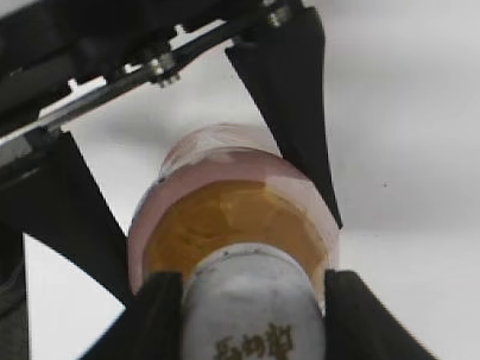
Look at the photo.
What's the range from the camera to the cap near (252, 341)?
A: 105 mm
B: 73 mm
A: 105 mm
